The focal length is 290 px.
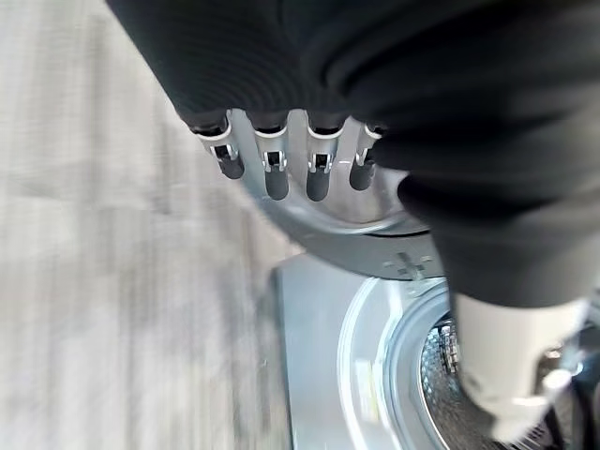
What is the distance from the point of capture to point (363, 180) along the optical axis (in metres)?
0.163

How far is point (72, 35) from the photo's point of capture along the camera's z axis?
0.512 meters

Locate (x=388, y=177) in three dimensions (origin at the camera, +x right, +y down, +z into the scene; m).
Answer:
(0.082, -0.065, 0.293)

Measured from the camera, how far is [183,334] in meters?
0.542

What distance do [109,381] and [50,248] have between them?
0.731 ft

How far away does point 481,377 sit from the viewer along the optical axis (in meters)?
0.089

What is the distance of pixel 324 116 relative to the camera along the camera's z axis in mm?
118

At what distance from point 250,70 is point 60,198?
545 mm

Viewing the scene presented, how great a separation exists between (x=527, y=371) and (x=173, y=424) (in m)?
0.584

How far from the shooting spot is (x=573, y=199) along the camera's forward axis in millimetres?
53

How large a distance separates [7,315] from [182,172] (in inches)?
13.82

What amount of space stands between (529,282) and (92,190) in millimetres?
597

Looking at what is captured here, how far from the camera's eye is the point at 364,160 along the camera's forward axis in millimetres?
144

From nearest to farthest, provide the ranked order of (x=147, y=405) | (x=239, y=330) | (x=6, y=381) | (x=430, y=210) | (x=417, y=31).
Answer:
1. (x=417, y=31)
2. (x=430, y=210)
3. (x=6, y=381)
4. (x=147, y=405)
5. (x=239, y=330)

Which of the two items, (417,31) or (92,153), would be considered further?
(92,153)

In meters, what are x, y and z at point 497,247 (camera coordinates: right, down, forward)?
(0.039, 0.001, 0.061)

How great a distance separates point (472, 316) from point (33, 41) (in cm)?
72.1

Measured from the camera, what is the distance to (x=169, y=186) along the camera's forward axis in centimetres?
57.6

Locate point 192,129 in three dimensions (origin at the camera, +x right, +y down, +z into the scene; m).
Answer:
(-0.050, -0.049, 0.129)

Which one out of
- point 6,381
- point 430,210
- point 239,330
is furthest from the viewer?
point 239,330

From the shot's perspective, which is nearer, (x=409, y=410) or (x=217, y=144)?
(x=217, y=144)

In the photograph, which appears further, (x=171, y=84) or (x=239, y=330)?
(x=239, y=330)

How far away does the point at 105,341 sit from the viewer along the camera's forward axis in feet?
1.529
